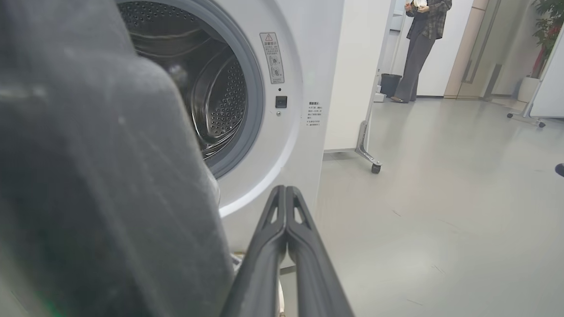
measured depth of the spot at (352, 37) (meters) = 1.05
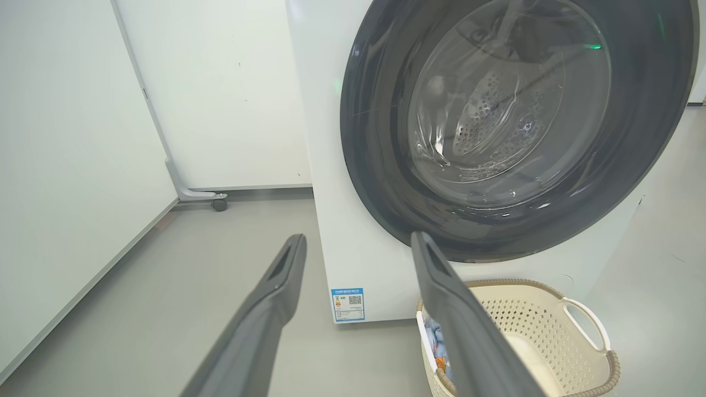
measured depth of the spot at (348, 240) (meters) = 0.50
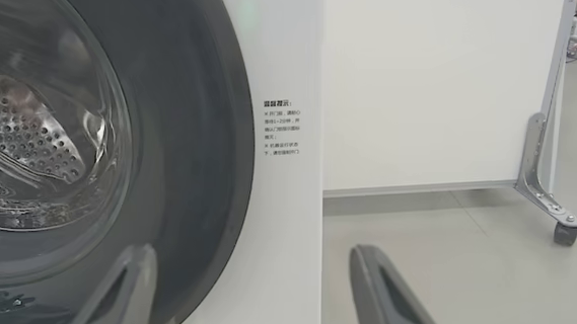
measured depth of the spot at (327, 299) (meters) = 0.89
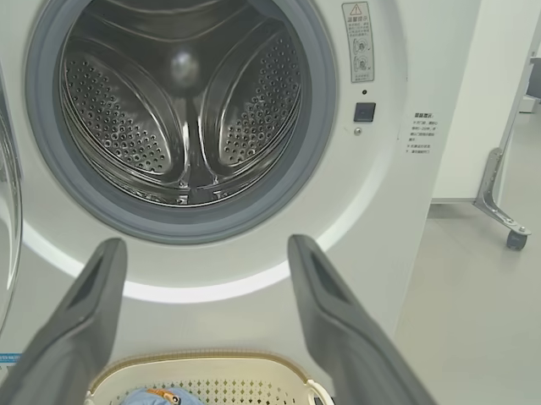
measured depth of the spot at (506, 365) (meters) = 0.81
